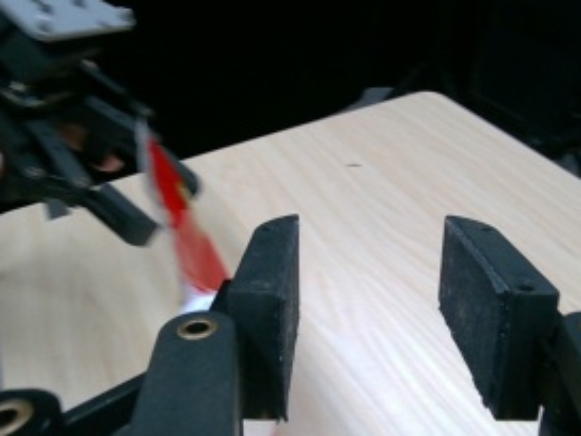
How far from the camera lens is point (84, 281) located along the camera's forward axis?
428mm

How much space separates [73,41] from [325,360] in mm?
269

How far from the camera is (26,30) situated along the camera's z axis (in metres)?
0.240

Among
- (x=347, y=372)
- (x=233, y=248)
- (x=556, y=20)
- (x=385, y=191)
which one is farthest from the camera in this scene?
(x=556, y=20)

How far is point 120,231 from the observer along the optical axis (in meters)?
0.271

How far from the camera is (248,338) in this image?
7.2 centimetres

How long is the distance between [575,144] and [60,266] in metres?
1.649

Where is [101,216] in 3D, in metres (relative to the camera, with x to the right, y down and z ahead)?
(-0.105, 0.000, 0.270)

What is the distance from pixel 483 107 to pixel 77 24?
1.516 metres

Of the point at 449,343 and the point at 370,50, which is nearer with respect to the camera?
the point at 449,343

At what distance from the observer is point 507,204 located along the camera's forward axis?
487 millimetres

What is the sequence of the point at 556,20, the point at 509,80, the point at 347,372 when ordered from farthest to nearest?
the point at 509,80, the point at 556,20, the point at 347,372

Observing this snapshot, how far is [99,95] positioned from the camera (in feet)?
1.011

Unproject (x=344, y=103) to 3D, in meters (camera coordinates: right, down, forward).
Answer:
(0.191, -0.394, 1.597)

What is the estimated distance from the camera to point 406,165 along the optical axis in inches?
21.37

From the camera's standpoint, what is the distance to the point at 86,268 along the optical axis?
44.0 cm

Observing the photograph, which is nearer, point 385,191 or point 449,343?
point 449,343

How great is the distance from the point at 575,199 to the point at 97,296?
49.6 cm

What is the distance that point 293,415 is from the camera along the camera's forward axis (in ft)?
1.072

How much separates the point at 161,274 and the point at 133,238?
0.542ft

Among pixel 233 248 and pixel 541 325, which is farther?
pixel 233 248

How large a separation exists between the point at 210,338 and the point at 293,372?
303 mm

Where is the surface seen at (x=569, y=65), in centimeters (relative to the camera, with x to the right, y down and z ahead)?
(84.9, -46.6, 134.2)
